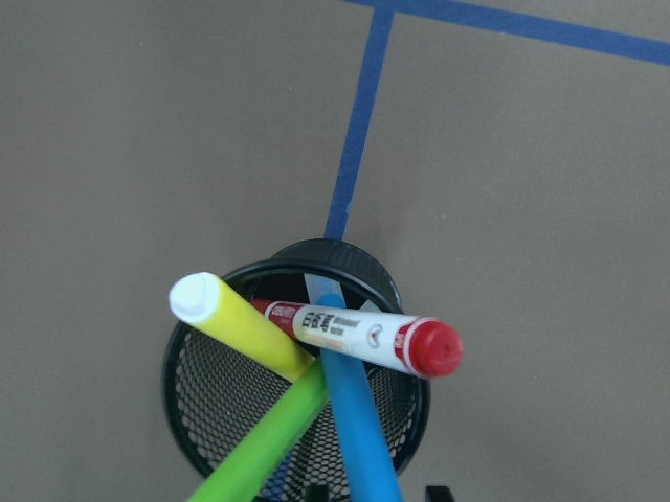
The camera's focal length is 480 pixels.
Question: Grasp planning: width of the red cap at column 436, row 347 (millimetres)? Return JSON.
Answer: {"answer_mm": 13}

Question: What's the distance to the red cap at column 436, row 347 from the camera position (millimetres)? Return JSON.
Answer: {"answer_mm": 121}

